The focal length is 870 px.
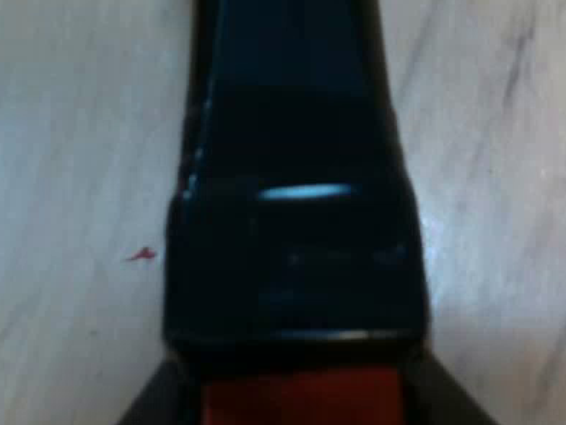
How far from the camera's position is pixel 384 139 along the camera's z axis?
9.1cm

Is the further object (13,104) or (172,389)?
(13,104)

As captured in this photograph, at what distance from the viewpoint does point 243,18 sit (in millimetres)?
97

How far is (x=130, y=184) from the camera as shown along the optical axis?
0.162 m

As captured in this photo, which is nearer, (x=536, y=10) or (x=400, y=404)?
(x=400, y=404)

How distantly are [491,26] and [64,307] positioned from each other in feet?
0.312

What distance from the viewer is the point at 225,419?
0.085 metres

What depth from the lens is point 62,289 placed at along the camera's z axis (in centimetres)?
16.0

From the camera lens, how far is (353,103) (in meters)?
0.093

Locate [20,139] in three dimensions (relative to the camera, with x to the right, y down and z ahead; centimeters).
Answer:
(-4.9, -1.4, 16.3)

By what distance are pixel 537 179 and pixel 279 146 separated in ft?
0.282

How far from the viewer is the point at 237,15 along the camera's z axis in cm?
9.7

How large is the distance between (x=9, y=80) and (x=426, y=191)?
8.1 cm

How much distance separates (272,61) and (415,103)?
0.243 feet

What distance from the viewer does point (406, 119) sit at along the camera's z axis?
0.538 ft

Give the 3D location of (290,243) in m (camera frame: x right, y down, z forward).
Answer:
(0.001, 0.003, 0.086)

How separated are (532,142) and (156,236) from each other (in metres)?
0.072

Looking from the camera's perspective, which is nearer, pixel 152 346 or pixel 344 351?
pixel 344 351

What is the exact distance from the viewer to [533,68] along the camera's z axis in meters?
0.165

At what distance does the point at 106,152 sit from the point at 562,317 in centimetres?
8.9

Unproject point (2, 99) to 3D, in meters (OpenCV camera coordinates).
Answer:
(-0.053, -0.021, 0.164)
